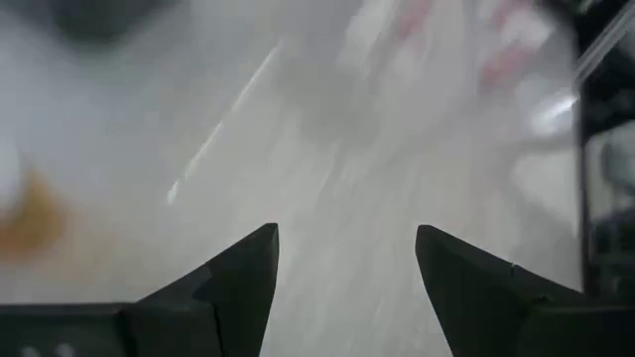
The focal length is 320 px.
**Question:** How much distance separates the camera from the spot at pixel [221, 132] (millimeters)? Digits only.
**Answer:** 237

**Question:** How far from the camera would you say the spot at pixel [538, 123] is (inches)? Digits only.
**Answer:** 16.2

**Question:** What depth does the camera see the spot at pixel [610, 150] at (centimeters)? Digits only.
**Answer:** 44.6

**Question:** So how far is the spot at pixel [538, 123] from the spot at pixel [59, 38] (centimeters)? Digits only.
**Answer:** 49.6

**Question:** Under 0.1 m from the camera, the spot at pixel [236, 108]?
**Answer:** no

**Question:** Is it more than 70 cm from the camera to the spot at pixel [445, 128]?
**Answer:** no

